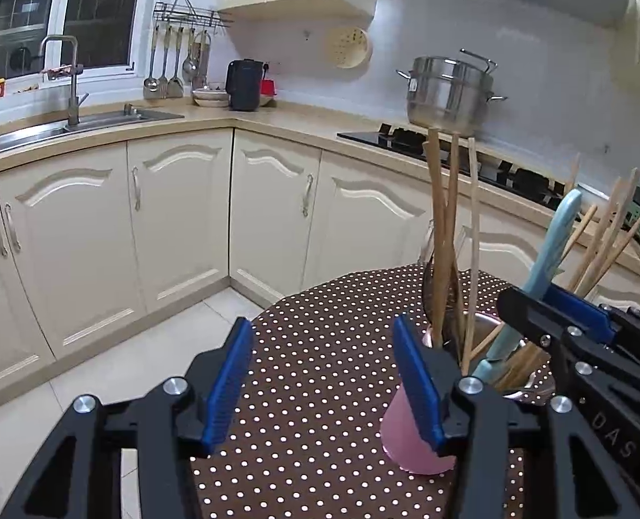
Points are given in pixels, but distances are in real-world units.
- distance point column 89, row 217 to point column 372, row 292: 86 cm.
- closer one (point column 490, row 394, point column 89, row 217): Point column 490, row 394.
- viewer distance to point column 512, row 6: 80 cm.
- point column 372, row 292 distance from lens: 41 cm.
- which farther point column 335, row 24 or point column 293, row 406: Point column 335, row 24.
